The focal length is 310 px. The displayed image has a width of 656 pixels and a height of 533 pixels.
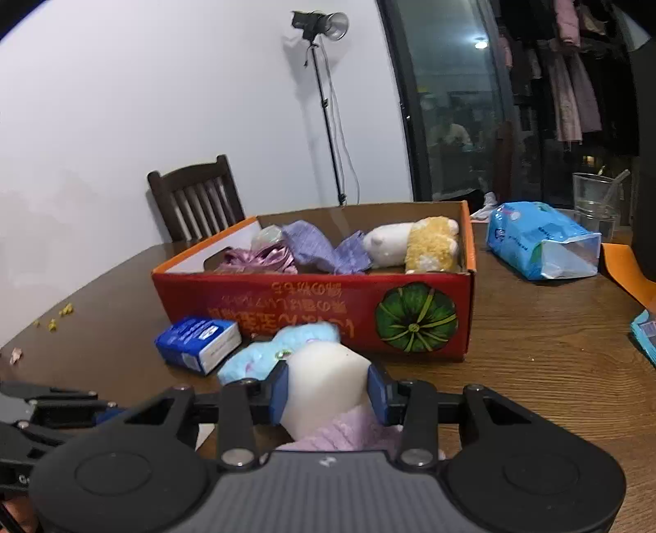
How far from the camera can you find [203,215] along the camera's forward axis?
990 millimetres

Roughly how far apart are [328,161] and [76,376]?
5.782 ft

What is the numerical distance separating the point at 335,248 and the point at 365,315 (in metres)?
0.234

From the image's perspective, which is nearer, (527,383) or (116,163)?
(527,383)

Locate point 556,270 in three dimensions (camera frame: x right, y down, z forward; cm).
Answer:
(23.9, -2.8, 25.4)

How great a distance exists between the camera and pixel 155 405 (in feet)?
0.242

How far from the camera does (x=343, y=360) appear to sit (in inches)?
5.44

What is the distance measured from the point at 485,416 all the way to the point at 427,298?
0.122m

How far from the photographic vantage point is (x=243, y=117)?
117.9cm

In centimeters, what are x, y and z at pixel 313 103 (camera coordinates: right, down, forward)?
(-9.3, -115.3, 156.3)

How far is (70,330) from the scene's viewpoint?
15.29 inches

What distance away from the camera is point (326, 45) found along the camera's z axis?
131.3cm

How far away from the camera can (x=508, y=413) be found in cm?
7.2

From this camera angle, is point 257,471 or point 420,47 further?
point 420,47

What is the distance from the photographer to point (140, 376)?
248 millimetres

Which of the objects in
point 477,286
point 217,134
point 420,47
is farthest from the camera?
point 420,47

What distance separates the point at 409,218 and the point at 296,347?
0.850 feet

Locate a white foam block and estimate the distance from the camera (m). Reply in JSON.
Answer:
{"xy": [326, 383], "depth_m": 0.131}
